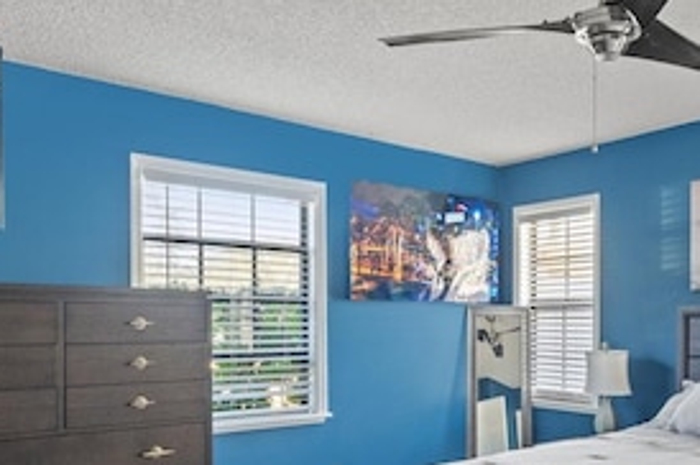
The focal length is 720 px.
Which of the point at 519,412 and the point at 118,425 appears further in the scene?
the point at 519,412

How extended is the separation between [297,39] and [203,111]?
1.18m

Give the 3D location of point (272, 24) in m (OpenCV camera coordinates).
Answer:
(-0.26, -0.80, 3.22)

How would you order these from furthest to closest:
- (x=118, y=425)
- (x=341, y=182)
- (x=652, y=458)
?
(x=341, y=182) → (x=118, y=425) → (x=652, y=458)

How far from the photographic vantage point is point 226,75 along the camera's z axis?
12.7ft

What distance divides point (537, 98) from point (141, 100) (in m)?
2.05

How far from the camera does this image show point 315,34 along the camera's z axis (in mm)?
3276

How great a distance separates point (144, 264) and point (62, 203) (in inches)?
18.4

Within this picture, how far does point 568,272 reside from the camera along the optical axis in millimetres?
4965

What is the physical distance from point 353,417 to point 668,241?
2298 millimetres

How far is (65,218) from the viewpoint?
3.96m

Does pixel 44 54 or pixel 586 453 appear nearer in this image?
pixel 586 453

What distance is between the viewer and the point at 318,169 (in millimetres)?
4710

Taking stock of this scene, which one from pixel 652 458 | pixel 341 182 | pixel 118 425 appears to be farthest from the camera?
pixel 341 182

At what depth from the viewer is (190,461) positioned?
11.4ft

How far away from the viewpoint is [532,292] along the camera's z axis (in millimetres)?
5229

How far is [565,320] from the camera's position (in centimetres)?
491

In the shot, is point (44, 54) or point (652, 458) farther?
point (44, 54)

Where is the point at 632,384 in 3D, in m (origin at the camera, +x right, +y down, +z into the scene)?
(1.81, 0.96, 4.28)

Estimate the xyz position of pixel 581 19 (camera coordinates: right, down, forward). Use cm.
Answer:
(70, -63, 218)

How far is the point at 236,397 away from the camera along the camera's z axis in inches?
170

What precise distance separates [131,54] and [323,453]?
94.5 inches

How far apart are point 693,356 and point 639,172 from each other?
126 centimetres
